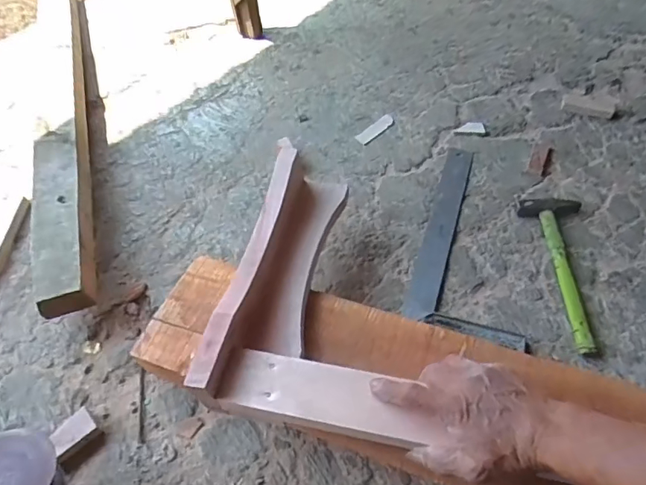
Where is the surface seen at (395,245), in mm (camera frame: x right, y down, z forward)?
(106, 5, 706)

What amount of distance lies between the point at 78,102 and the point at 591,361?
36.20 inches

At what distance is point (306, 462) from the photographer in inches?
21.81

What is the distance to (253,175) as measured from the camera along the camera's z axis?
80.9 cm

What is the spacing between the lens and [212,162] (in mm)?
843

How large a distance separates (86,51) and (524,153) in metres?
0.92

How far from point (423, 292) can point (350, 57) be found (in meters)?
0.55

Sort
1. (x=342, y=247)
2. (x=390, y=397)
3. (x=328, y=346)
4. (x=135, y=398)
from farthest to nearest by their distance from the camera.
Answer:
(x=342, y=247), (x=135, y=398), (x=328, y=346), (x=390, y=397)

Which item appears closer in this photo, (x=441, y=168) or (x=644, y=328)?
(x=644, y=328)

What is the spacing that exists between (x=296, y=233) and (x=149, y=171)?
0.35 m

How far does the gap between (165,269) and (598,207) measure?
65.1 centimetres

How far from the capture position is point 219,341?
48.3cm

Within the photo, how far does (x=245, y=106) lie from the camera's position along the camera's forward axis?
3.008 feet

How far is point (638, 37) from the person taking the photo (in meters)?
0.91

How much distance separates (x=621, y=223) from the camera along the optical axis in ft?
2.25

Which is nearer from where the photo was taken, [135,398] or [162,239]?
[135,398]

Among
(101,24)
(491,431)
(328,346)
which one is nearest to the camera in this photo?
(491,431)

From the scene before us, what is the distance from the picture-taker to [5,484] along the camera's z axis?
1.516 ft

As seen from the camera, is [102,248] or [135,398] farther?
[102,248]

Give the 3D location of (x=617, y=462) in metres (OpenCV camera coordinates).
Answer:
(0.204, 0.152, 0.327)

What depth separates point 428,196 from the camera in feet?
2.46

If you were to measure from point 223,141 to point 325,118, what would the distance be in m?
0.19

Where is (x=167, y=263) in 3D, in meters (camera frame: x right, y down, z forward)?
(-0.232, 0.031, 0.734)
